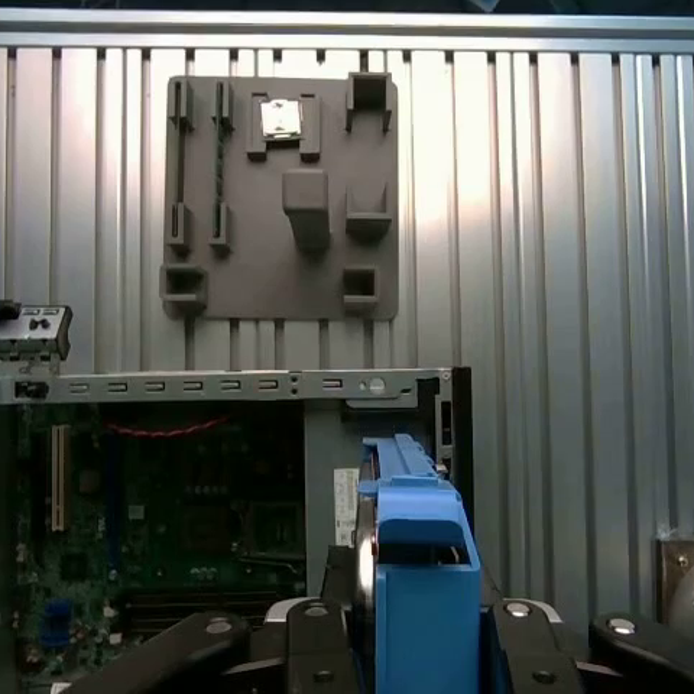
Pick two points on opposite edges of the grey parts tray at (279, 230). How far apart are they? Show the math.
Physical size ≈ 21.4 cm
Edge pixels: (279, 78), (279, 317)
Size in pixels = 317 - 78 = 239 px
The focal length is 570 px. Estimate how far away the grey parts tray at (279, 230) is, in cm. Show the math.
Distance from the camera = focal length × physical size / size in pixels = 570 × 21.4 / 239 = 51.0 cm
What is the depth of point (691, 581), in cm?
50.1
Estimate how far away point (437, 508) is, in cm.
11.8
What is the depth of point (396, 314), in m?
0.52
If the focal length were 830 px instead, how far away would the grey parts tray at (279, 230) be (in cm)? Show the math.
Distance from the camera = focal length × physical size / size in pixels = 830 × 21.4 / 239 = 74.3 cm
